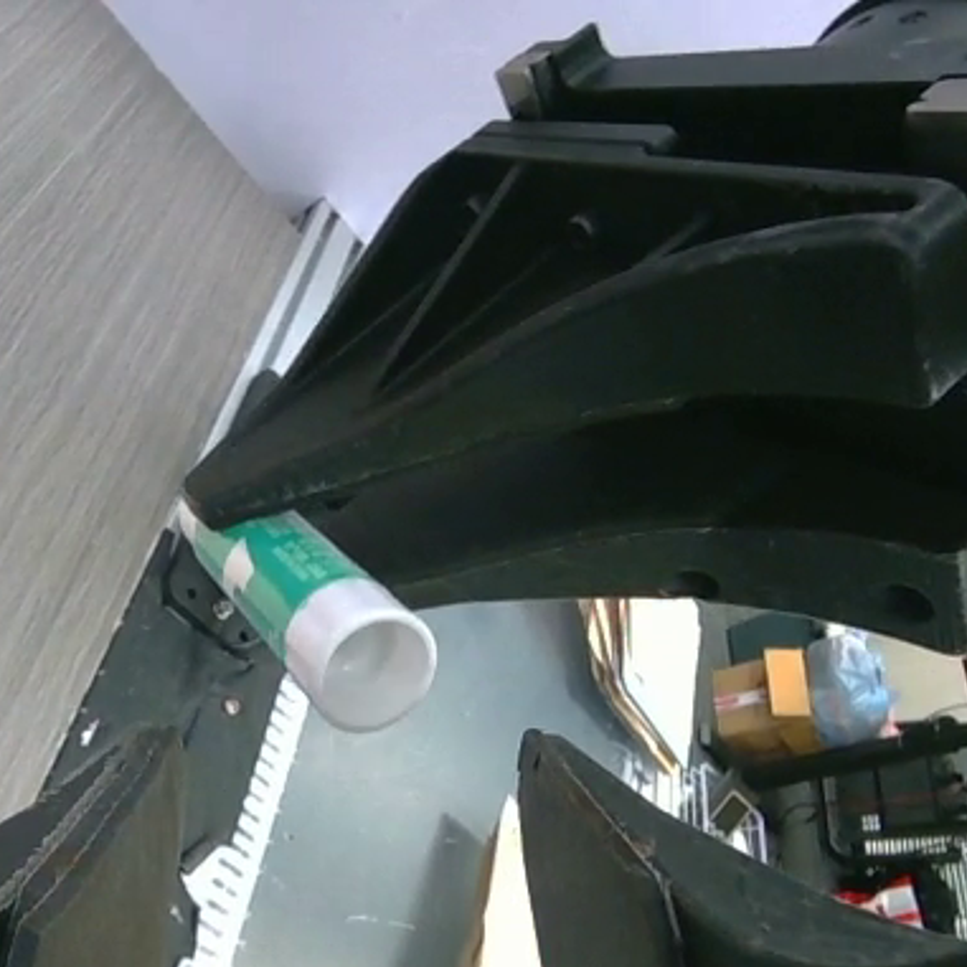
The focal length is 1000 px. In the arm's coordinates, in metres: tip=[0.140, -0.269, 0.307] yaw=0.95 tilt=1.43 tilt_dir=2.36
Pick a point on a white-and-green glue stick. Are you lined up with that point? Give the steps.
White-and-green glue stick: pixel (348, 640)
Where the gripper would land, going straight down: (347, 736)
Offset right in the picture ≈ -0.010 m
Offset up in the picture ≈ 0.009 m
Picture right, in the arm's axes = (cos(yaw), sin(yaw)) = (cos(0.95), sin(0.95)) = (0.582, 0.813)
Picture up, in the arm's axes = (-sin(yaw), cos(yaw)) = (-0.813, 0.582)
Move = offset right × picture right + offset up × picture up = -0.010 × (0.582, 0.813) + 0.009 × (-0.813, 0.582) = (-0.013, -0.003) m
Goal = tip + move = (0.140, -0.269) + (-0.013, -0.003) = (0.127, -0.272) m
Distance to move = √((-0.013)² + (-0.003)²) = 0.013 m
Lined up (within 0.02 m)? 0.013 < 0.02, so yes
